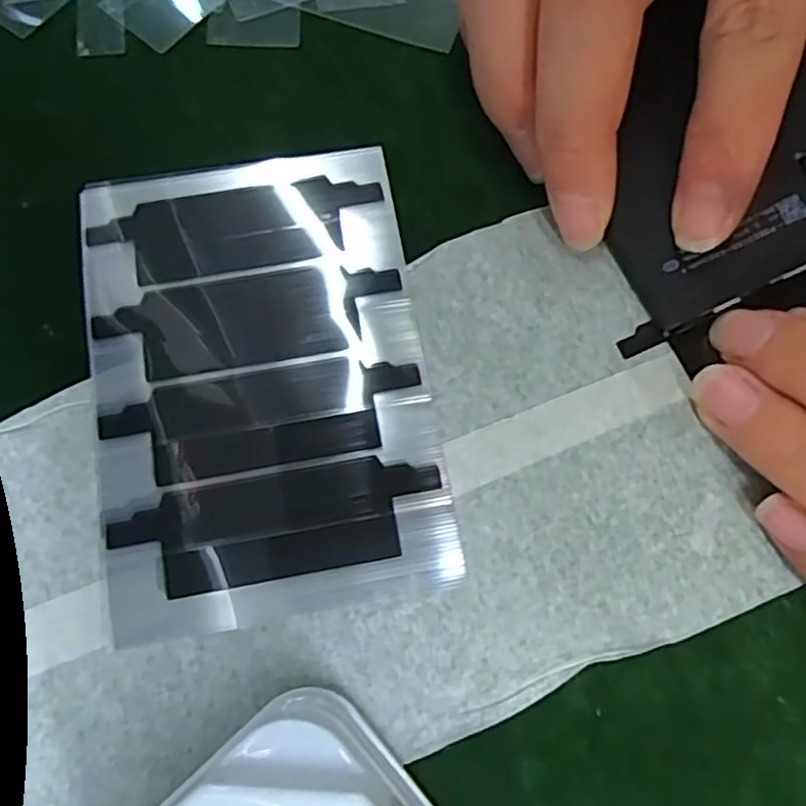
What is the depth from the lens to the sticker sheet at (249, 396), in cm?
13.9
